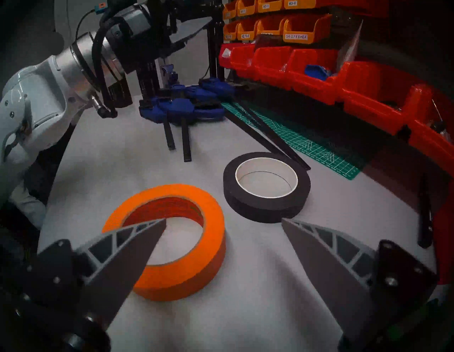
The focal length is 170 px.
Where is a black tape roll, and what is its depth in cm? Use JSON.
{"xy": [262, 209], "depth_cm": 18.3}
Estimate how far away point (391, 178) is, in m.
0.241
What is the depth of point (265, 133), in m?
0.356
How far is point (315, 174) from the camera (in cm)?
25.7
